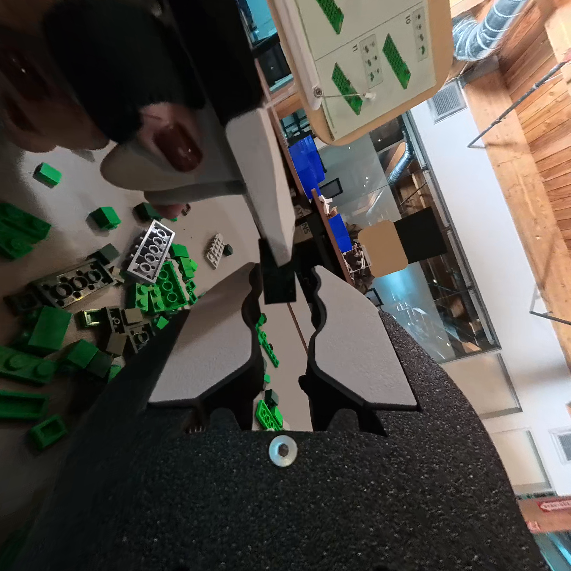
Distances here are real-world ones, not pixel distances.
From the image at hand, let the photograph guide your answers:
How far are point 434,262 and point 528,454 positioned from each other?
3.081m

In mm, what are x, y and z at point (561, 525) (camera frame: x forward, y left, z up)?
(2286, -2635, -2286)

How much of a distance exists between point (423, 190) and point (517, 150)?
1.071 m

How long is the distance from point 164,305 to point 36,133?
0.094 m

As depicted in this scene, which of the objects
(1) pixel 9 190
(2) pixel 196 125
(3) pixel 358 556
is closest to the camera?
(3) pixel 358 556

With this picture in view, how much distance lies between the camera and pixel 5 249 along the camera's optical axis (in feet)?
0.290

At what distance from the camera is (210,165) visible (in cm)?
8.8

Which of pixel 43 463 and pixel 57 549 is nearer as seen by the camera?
pixel 57 549

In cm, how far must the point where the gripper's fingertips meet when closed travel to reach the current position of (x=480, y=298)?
423.8

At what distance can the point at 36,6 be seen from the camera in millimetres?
62

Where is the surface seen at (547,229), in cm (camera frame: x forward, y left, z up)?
(303.6, -332.6, 71.4)

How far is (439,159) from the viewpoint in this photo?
3287 mm

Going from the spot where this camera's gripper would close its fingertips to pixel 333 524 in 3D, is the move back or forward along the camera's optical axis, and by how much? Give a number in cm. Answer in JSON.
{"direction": "back", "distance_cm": 10.3}

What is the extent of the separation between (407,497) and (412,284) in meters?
4.087

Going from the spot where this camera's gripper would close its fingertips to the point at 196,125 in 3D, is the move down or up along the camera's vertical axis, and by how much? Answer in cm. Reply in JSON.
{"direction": "up", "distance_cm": 4.4}

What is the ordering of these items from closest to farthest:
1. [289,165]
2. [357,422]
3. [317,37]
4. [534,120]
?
[357,422] → [317,37] → [289,165] → [534,120]

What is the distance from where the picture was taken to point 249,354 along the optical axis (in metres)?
0.075

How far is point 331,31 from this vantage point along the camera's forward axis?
1.005ft

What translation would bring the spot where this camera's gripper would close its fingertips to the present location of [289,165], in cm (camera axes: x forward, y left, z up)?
(146.2, -2.9, 79.6)

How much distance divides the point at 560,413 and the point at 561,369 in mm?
628

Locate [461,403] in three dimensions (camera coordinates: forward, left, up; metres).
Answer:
(0.062, -0.046, -0.031)

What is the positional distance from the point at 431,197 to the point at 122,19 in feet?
14.014

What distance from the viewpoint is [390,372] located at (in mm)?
70

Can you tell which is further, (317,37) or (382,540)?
(317,37)

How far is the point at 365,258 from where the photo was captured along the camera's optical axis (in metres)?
1.633

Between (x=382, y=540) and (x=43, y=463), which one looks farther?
(x=43, y=463)

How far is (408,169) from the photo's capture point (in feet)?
12.096
